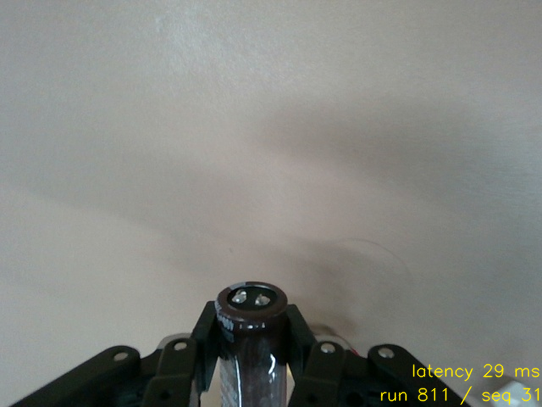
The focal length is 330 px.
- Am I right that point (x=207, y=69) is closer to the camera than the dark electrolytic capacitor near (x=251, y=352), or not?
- nope
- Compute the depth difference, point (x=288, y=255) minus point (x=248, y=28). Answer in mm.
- 42 mm
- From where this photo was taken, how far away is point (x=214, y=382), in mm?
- 291 mm
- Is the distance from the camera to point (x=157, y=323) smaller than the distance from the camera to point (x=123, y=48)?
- nope
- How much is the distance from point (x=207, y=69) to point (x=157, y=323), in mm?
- 208 mm
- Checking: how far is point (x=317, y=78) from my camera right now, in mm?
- 201 mm
